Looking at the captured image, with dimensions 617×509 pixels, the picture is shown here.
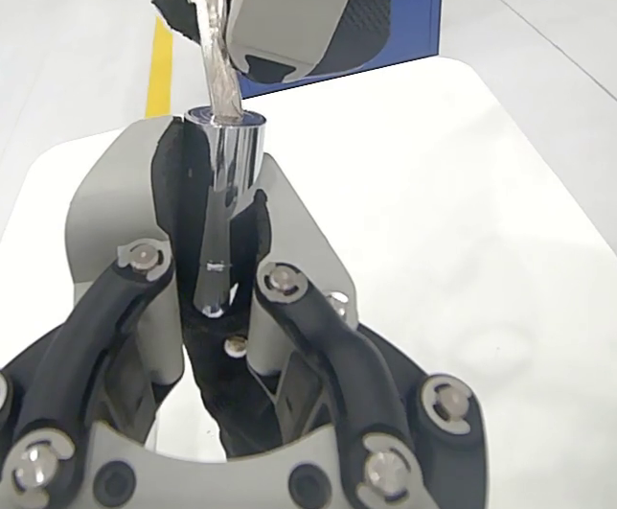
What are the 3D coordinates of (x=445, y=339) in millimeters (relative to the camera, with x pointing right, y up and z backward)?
(101, -62, -386)

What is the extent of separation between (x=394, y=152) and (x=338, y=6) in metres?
0.432

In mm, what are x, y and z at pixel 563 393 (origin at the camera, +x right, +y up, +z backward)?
(168, -90, -357)

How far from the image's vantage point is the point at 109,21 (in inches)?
81.55

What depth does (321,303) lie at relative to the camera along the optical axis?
89mm

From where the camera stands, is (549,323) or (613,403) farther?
(549,323)

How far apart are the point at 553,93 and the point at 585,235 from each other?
1.152 metres

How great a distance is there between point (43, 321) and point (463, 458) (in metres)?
0.413

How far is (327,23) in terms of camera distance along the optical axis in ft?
0.282

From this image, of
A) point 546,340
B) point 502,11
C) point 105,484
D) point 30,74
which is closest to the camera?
point 105,484

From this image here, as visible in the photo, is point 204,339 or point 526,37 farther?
point 526,37

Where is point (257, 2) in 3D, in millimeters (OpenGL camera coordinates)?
(-9, 47, -80)

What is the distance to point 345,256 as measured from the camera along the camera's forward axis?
0.439 m

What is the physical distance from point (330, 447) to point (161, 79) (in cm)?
185.4

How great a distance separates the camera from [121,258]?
8.2cm

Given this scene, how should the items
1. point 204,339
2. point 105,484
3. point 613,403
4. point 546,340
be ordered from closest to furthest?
1. point 105,484
2. point 204,339
3. point 613,403
4. point 546,340

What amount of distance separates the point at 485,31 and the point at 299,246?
178.6cm

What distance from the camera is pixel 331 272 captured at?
0.319 ft

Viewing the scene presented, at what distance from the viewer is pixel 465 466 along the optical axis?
0.255 ft

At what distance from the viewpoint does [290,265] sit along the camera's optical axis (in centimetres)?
9.3

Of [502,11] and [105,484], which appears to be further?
[502,11]

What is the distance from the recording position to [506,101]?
138.8 centimetres

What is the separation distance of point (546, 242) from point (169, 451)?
1.130 ft
